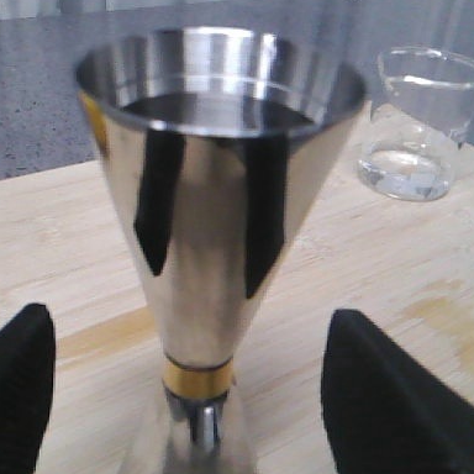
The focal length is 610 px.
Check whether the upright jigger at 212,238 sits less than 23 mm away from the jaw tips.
no
